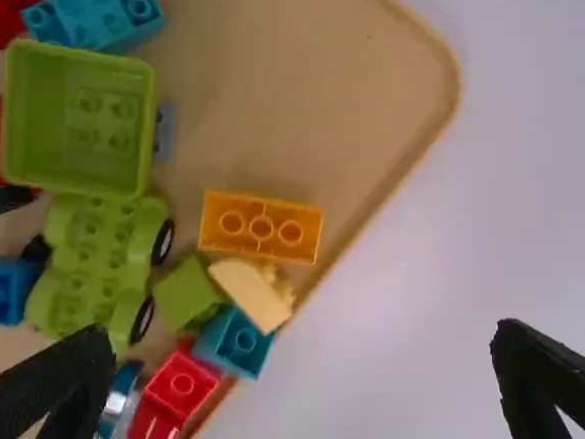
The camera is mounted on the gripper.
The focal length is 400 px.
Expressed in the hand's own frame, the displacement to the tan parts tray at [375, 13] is two inches right, three inches up and seven inches forward.
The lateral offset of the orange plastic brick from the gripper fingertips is one inch left.
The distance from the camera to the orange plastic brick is nine inches.
